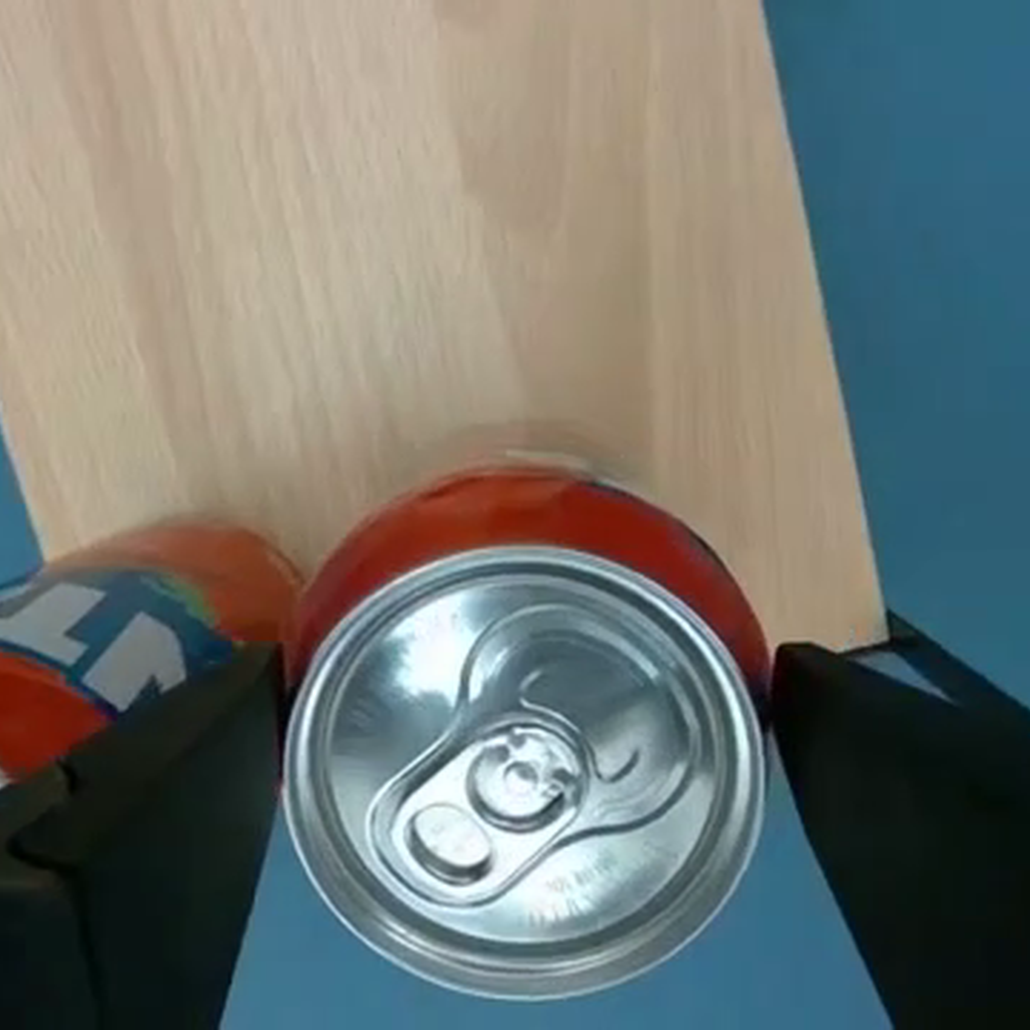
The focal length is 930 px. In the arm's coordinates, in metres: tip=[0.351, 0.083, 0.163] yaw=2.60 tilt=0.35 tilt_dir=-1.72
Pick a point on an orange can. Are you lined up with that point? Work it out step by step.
Orange can: pixel (522, 751)
Going straight down, the gripper lands at: (531, 685)
Gap right in the picture ≈ 0.000 m
Gap up in the picture ≈ -0.007 m
Picture right, in the arm's axes = (cos(yaw), sin(yaw)) = (cos(2.60), sin(2.60)) = (-0.857, 0.516)
Picture up, in the arm's axes = (-sin(yaw), cos(yaw)) = (-0.516, -0.857)
Move = gap right × picture right + gap up × picture up = 0.000 × (-0.857, 0.516) + (-0.007) × (-0.516, -0.857) = (0.004, 0.006) m
Goal = tip + move = (0.351, 0.083) + (0.004, 0.006) = (0.355, 0.089) m
Distance to move = √(0.004² + 0.006²) = 0.007 m
Lined up (within 0.02 m)? 0.007 < 0.02, so yes
